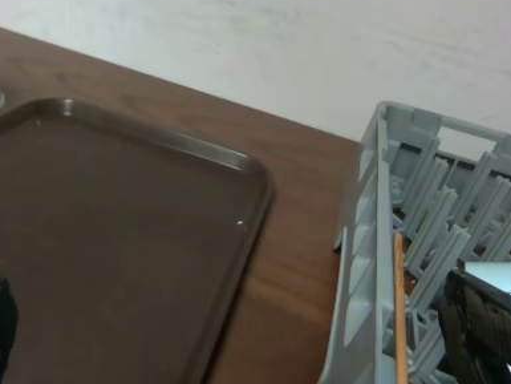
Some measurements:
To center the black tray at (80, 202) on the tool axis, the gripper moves 124 mm left and 126 mm down.
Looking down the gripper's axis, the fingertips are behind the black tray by 255 mm.
